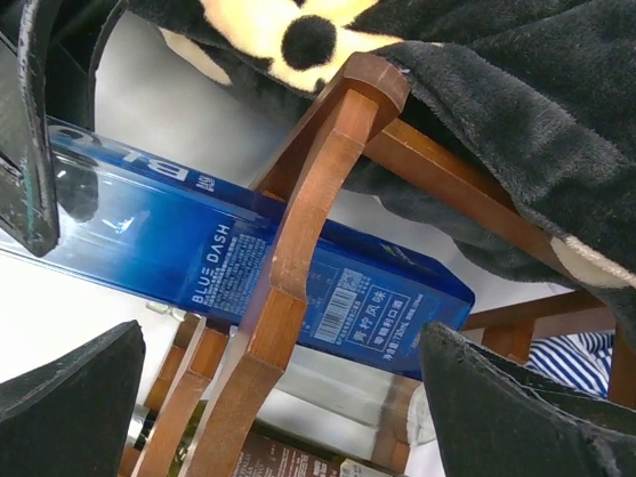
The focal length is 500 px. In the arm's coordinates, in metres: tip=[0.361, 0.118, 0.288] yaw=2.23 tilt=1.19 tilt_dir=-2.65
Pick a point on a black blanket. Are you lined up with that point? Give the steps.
Black blanket: at (598, 97)
Spot straight below the gripper: (260, 339)
Error right in the image ≈ 0.134 m
Error up in the image ≈ 0.103 m
Image right, in the arm's axes = (cos(yaw), sin(yaw)) = (cos(2.23), sin(2.23)) = (-0.612, 0.790)
Image up, in the arm's axes = (-sin(yaw), cos(yaw)) = (-0.790, -0.612)
Move = error right × image right + error up × image up = 0.134 × (-0.612, 0.790) + 0.103 × (-0.790, -0.612) = (-0.163, 0.043) m
New position = tip + move = (0.361, 0.118) + (-0.163, 0.043) = (0.198, 0.161) m
Length of the move = √((-0.163)² + 0.043²) = 0.169 m
Lined up (within 0.02 m)? 0.169 ≥ 0.02, so no
